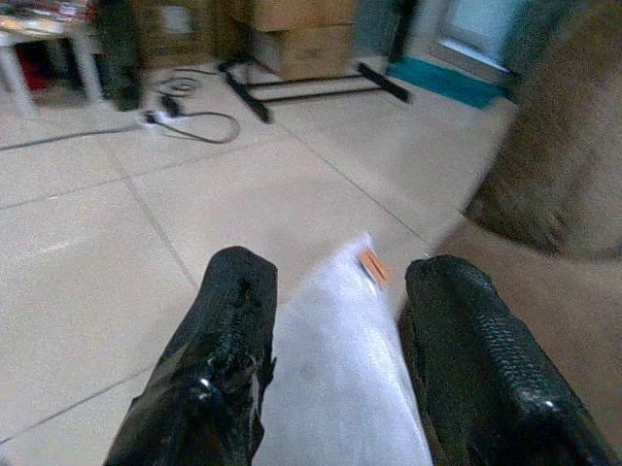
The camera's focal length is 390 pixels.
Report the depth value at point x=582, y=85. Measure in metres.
Roughly 0.371m from the viewpoint.
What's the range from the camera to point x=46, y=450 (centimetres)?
60.5cm, roughly.
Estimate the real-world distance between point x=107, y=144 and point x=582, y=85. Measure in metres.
About 1.183m.
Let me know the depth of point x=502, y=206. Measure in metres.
The camera is 0.450m from point x=502, y=206.
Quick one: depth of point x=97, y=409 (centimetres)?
65.4cm from the camera.
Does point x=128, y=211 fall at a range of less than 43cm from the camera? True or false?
False
